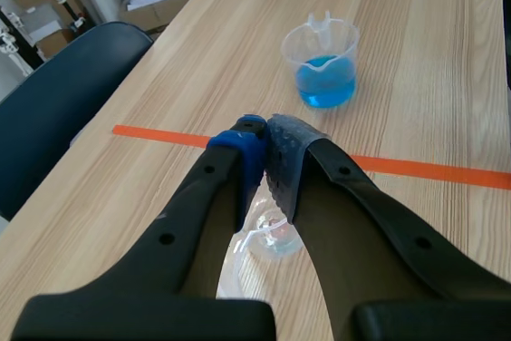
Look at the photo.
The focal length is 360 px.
Input: Let's figure out how wide the cup seen at (x=318, y=50) is. Measure in inches. Round it.
Output: 4 inches
